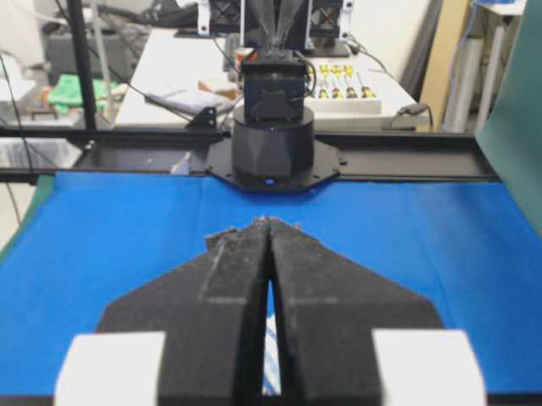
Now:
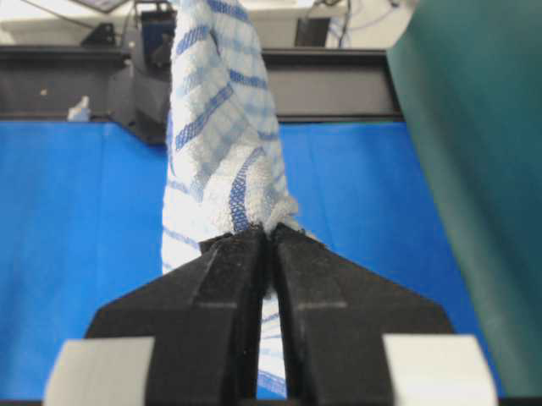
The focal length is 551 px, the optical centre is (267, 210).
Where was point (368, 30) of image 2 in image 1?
hidden
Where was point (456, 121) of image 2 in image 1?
out of view
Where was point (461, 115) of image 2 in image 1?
out of view
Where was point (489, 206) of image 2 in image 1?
out of view
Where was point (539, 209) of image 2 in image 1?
out of view
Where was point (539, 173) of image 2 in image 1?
out of view
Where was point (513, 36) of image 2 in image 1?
out of view
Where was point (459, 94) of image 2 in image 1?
out of view
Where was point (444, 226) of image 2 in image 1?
out of view
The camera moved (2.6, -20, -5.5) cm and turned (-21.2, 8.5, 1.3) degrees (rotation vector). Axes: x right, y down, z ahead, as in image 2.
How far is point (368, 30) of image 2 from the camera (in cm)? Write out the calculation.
Same point in image 1: hidden, so can't triangulate
Depth by eye ≈ 142.2 cm
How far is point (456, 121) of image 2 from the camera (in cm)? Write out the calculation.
Same point in image 1: out of view, so can't triangulate
Depth by eye ≈ 63.7 cm
